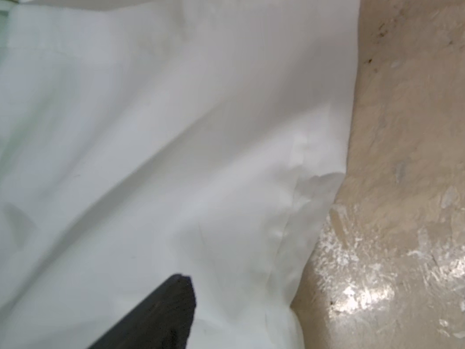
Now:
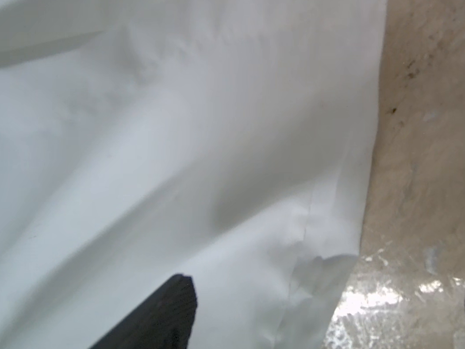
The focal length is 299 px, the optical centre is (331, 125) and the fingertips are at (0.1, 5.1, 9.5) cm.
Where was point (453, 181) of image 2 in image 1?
[414, 112]
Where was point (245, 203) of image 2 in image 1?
[258, 134]
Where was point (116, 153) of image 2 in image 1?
[157, 94]
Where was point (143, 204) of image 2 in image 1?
[177, 135]
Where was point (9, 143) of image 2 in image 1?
[70, 88]
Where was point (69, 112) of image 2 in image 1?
[123, 61]
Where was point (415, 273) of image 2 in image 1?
[388, 184]
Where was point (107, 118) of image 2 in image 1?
[151, 67]
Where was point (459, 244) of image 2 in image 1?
[419, 159]
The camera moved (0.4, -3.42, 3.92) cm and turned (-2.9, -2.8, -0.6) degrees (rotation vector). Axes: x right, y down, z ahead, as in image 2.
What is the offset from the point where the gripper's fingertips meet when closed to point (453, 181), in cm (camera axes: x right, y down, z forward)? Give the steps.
In image 1: (414, 112)
Lens distortion: small
Without the rotation = (414, 112) rotated by (2.9, 2.8, 0.6) degrees = (431, 97)
Shift in y = 97 - 181 = -84 px
Pixels from centre = 97 - 125 = -28 px
Depth = (focal length * move down - pixels from centre * move ahead) / shift = (299 * (-3.42) - (-28) * 3.92) / (-84) = (-1022.58 - (-109.76)) / (-84) = -912.82 / (-84) = 10.9 cm
Right of the camera = (x - centre x) * depth / focal length = (453 - 331) * 10.9 / 299 = 4.4 cm
Down from the camera = (y - centre y) * depth / focal length = (181 - 125) * 10.9 / 299 = 2.0 cm
Offset = (right, down, depth) - fingertips = (4.4, 2.0, 10.9) - (0.1, 5.1, 9.5) = (4.3, -3.1, 1.4) cm
Between the fingers? no
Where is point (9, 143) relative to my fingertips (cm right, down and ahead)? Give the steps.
In image 1: (70, 88)
Lens distortion: small
Without the rotation = (70, 88) rotated by (2.9, 2.8, 0.6) degrees = (93, 72)
Shift in x = 93 - 9 = 84 px
Pixels from centre = 93 - 331 = -238 px
Depth = (focal length * move right - pixels from centre * move ahead) / shift = (299 * 0.4 - (-238) * 3.92) / 84 = (119.6 - (-932.96)) / 84 = 1052.56 / 84 = 12.5 cm
Right of the camera = (x - centre x) * depth / focal length = (9 - 331) * 12.5 / 299 = -13.5 cm
Down from the camera = (y - centre y) * depth / focal length = (143 - 125) * 12.5 / 299 = 0.8 cm
Offset = (right, down, depth) - fingertips = (-13.5, 0.8, 12.5) - (0.1, 5.1, 9.5) = (-13.6, -4.3, 3.0) cm
Between the fingers? no
